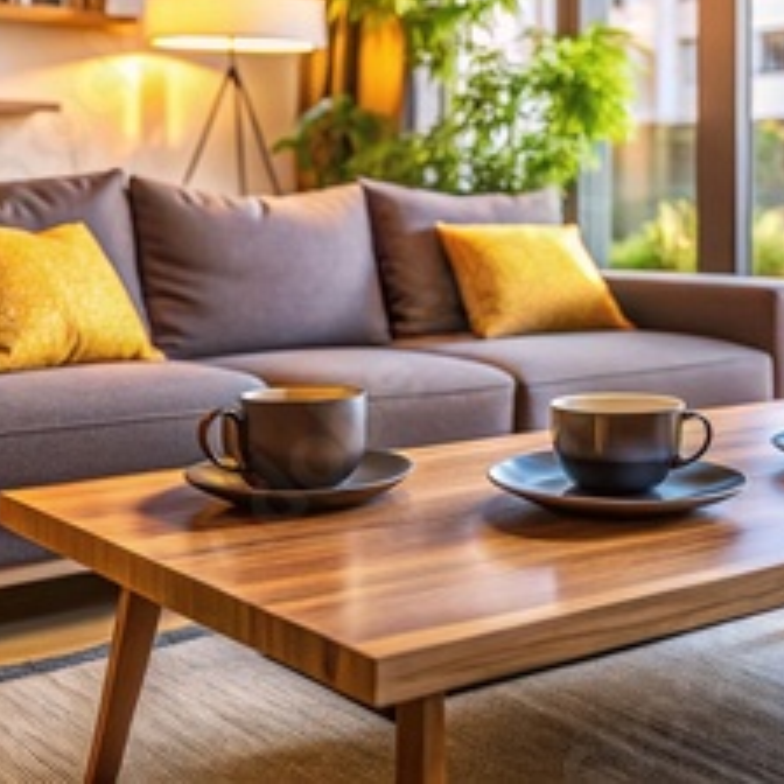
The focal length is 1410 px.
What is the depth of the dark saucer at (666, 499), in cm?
150.5
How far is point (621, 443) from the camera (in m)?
1.461
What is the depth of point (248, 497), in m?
1.502
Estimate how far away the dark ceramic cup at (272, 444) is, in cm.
149.6
